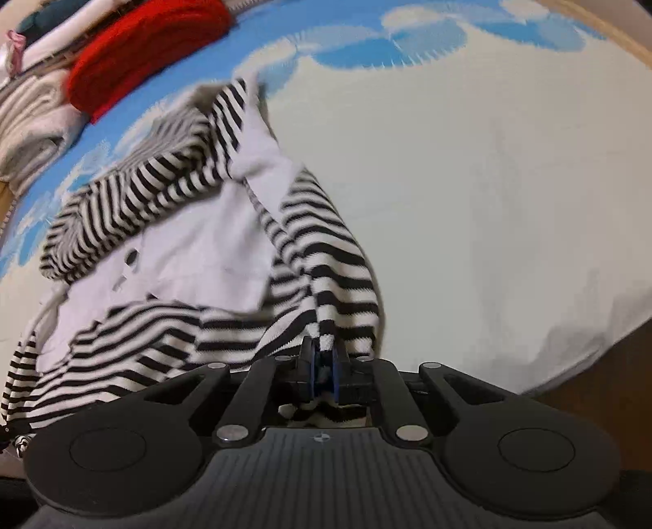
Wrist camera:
### Give the pixel coordinates of a red folded blanket.
143,53

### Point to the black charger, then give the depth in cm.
not in view

